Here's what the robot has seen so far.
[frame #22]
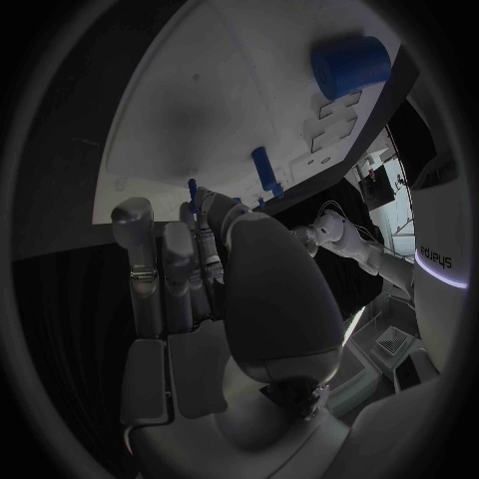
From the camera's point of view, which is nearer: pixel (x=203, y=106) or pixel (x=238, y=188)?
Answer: Pixel (x=203, y=106)
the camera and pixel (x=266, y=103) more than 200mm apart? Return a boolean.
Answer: False
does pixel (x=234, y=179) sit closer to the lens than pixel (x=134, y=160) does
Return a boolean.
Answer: False
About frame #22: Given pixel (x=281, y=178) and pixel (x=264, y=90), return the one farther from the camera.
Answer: Pixel (x=281, y=178)
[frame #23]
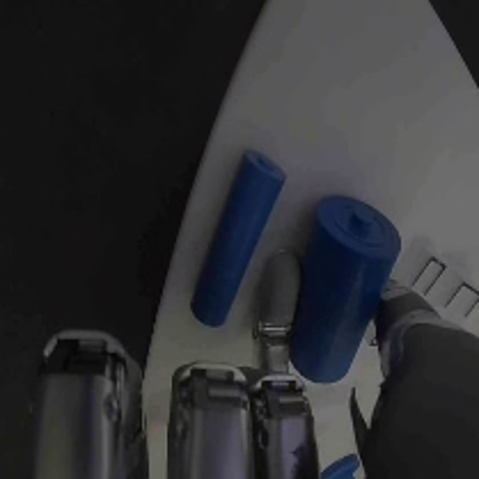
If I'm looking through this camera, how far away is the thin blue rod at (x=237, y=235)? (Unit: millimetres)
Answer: Approximately 95mm
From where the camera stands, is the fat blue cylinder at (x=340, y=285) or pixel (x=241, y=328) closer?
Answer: The fat blue cylinder at (x=340, y=285)
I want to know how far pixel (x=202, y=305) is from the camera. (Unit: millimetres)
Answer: Approximately 107mm
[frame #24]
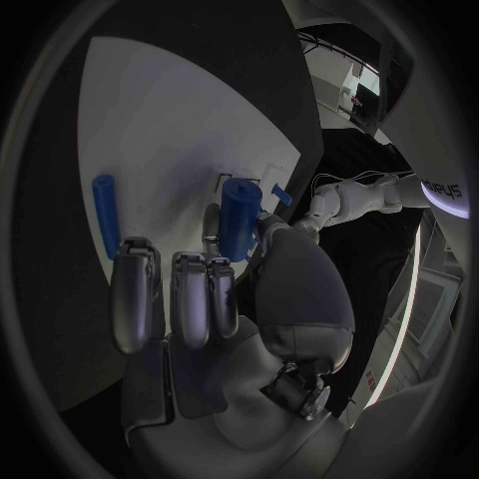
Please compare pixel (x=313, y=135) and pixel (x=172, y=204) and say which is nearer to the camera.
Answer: Pixel (x=172, y=204)
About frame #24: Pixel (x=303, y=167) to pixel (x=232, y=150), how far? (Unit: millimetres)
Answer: Approximately 335mm
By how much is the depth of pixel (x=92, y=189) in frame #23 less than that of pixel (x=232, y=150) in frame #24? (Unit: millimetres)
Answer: 39mm
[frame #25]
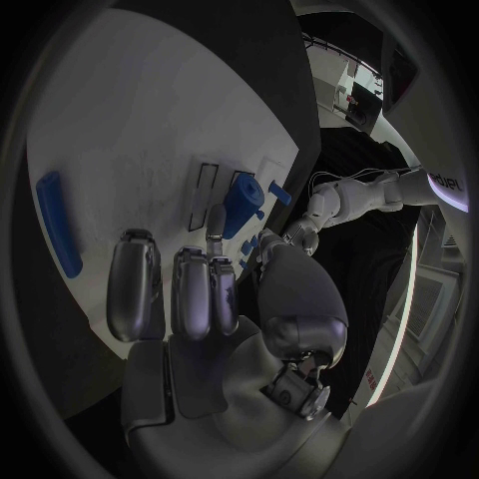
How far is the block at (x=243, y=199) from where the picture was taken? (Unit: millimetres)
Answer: Approximately 116mm
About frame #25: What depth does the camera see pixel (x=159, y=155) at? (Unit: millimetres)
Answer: Approximately 75mm
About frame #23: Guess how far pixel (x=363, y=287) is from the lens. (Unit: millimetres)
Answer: Approximately 95mm
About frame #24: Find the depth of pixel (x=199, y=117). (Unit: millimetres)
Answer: Approximately 88mm
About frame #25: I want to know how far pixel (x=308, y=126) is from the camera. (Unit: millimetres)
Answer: Approximately 251mm
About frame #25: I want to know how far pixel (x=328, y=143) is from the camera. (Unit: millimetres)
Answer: Approximately 975mm
